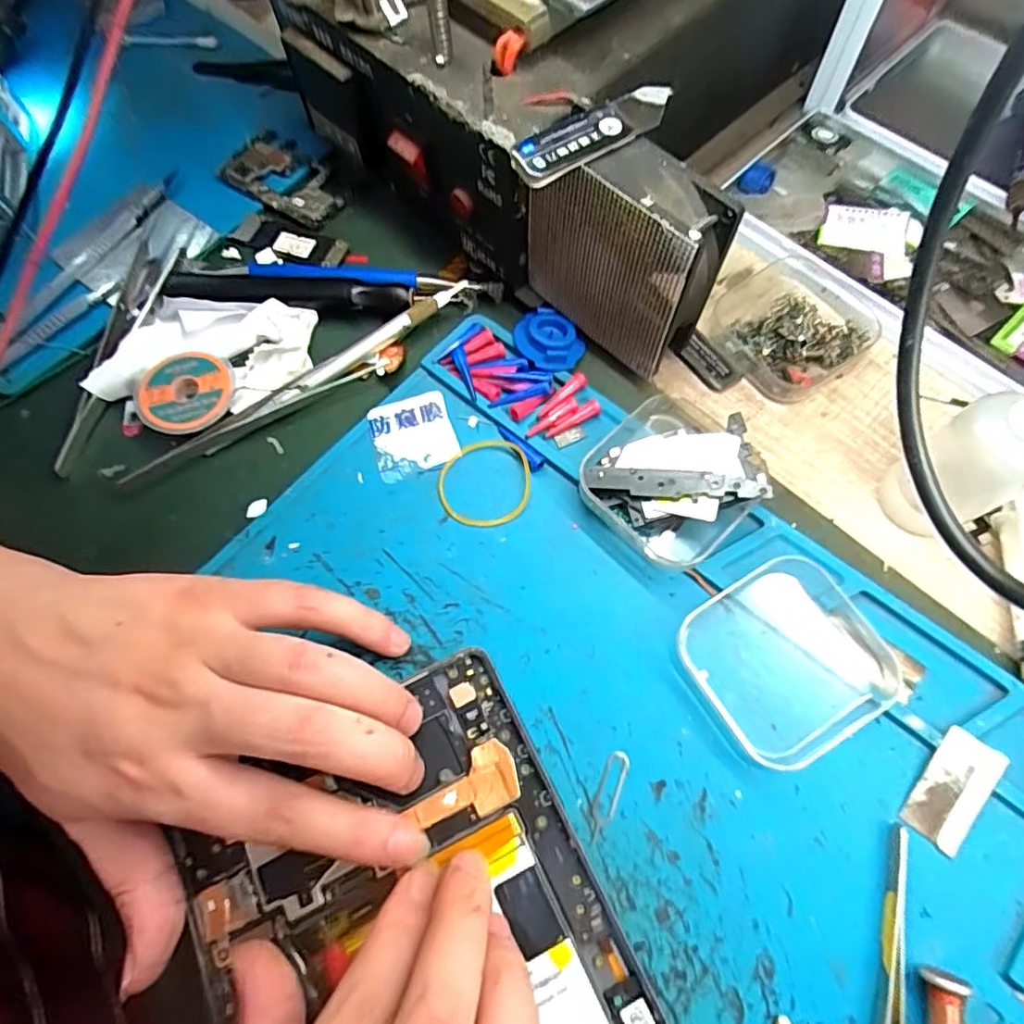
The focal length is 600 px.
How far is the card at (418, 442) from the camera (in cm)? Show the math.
Edges: (374, 448), (452, 424)
Real size ≈ 3.7 cm
Apparent size = √((452 - 374)² + (448 - 424)²) = 82 px
Distance = focal length × real size / apparent size = 600 × 3.7 / 82 = 27.1 cm
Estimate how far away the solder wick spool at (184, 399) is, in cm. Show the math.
Edges: (133, 393), (234, 393)
Real size ≈ 4.8 cm
Apparent size = 234 - 133 = 101 px
Distance = focal length × real size / apparent size = 600 × 4.8 / 101 = 28.5 cm
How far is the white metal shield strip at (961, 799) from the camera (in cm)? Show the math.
Edges: (981, 741), (923, 837)
Real size ≈ 4.0 cm
Apparent size = √((981 - 923)² + (837 - 741)²) = 112 px
Distance = focal length × real size / apparent size = 600 × 4.0 / 112 = 21.4 cm
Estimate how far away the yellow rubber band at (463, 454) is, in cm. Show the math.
Edges: (436, 484), (531, 484)
Real size ≈ 4.2 cm
Apparent size = 531 - 436 = 95 px
Distance = focal length × real size / apparent size = 600 × 4.2 / 95 = 26.5 cm
